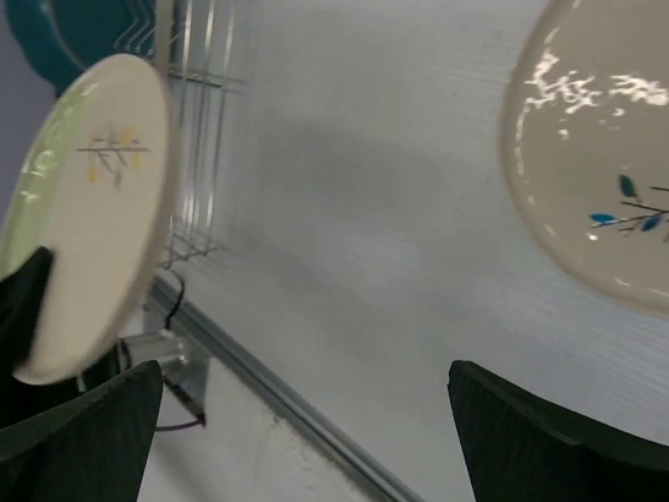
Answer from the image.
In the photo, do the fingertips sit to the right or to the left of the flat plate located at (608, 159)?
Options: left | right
left
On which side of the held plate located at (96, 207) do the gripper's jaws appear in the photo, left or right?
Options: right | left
right
